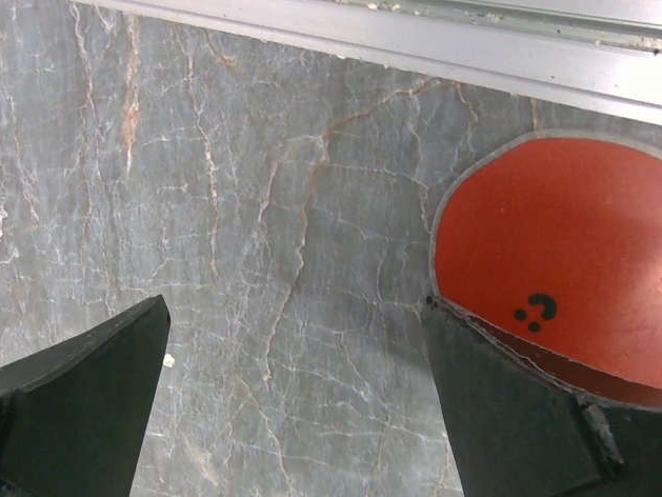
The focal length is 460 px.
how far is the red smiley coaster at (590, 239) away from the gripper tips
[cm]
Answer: The gap is 8.9 cm.
